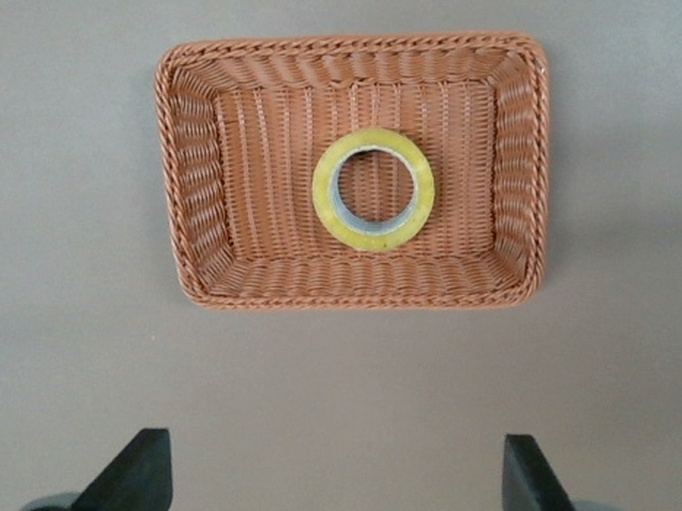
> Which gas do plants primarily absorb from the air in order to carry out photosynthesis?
Plants primarily absorb carbon dioxide for photosynthesis.
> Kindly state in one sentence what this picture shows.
The picture shows a yellow roll of tape inside a brown woven basket on a plain grey surface, with two dark gripper fingers at the lower edge.
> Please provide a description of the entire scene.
A rectangular, brown woven basket rests on a plain grey surface and holds a single ring-shaped roll of yellowish tape. Two dark gripper fingers are visible at the bottom left and bottom right of the view. No other objects are apparent.
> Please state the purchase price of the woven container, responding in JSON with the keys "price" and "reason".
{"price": null, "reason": "The purchase price cannot be determined from the photo."}
> How far does the basket at <355, 45> lie from the point of view of this shot, in metres? Answer in a sentence.
It's about 0.487 m away.
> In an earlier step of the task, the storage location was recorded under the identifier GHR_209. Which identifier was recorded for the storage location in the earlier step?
The recorded identifier was GHR_209.
